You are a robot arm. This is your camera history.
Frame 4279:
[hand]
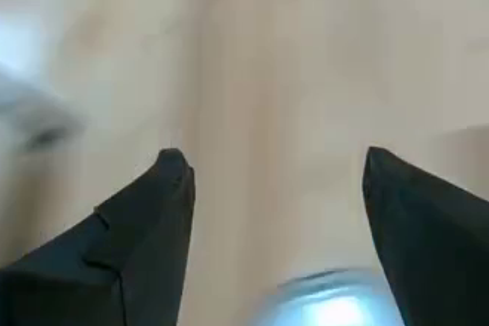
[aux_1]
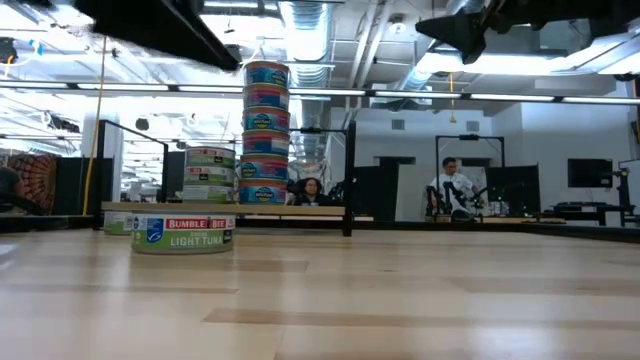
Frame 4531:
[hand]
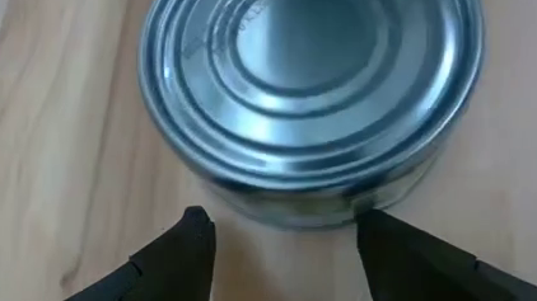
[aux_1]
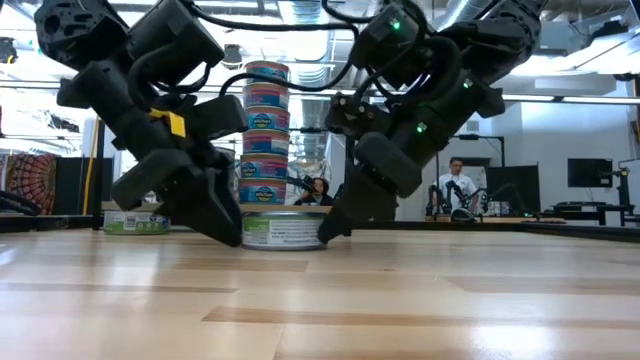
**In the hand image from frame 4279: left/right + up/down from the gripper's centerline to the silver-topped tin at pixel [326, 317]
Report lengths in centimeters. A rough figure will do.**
3 cm to the right and 12 cm down

